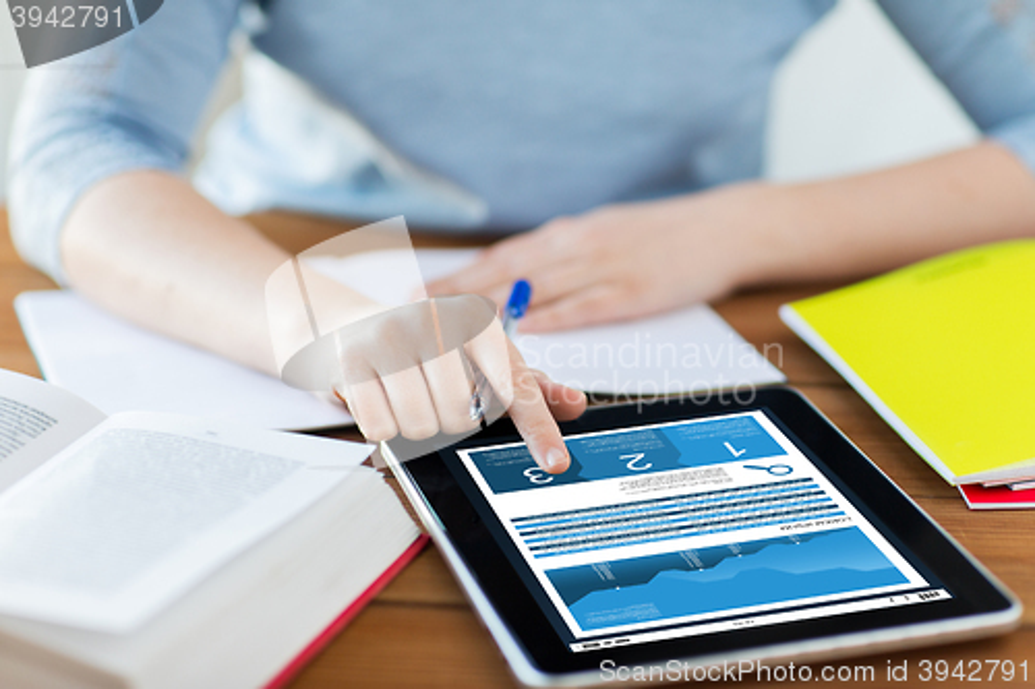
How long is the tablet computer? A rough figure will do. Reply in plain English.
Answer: Measured end to end, the tablet computer is approximately 226 mm.
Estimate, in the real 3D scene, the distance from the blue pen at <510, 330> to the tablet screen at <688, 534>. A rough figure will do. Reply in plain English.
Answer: In the real scene, the blue pen at <510, 330> and the tablet screen at <688, 534> are separated by 191 mm, point to point.
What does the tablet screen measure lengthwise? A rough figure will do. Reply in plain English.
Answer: Judging from the image, the tablet screen is about 175 mm long.
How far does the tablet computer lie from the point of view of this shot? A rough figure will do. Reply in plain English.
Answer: The estimated depth of the tablet computer from the camera is 473 mm.
